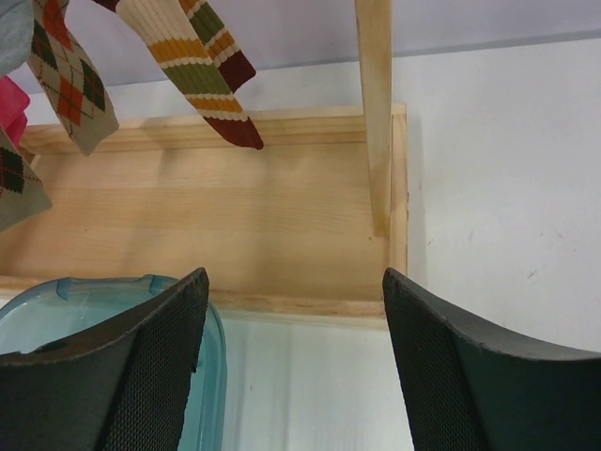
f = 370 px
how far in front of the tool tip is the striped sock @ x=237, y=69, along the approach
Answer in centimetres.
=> 28.9 cm
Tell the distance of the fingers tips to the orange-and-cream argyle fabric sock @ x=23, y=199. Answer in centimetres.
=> 31.4 cm
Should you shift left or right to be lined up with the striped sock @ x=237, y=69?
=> left
